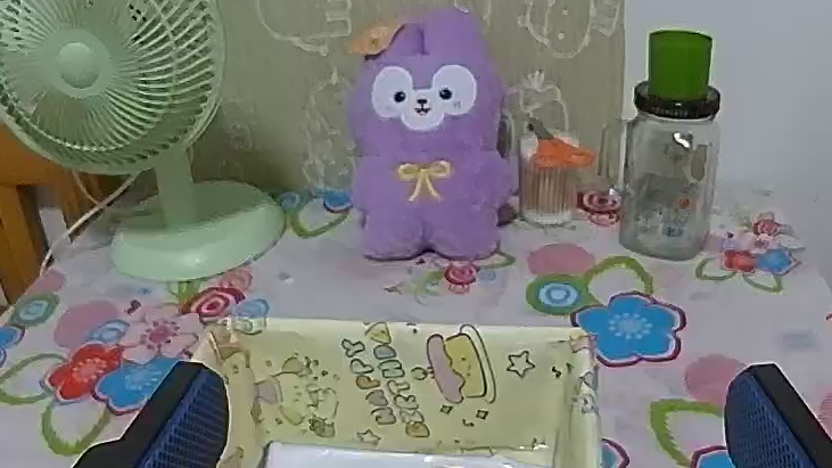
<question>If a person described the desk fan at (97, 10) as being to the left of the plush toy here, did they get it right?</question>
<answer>Yes</answer>
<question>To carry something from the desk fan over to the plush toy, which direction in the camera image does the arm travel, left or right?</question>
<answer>Right</answer>
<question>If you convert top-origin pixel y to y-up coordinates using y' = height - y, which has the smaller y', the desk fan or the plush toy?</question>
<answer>The plush toy</answer>
